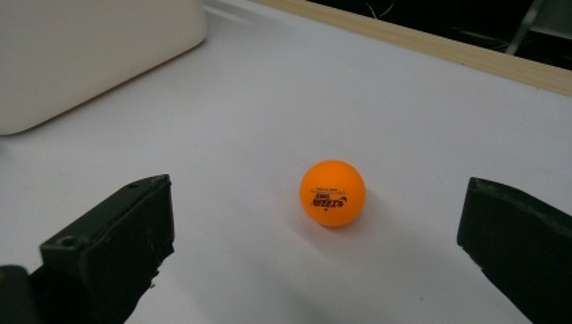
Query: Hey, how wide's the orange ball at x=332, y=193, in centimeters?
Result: 3.7 centimeters
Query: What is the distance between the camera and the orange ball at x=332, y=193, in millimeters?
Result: 163 millimeters
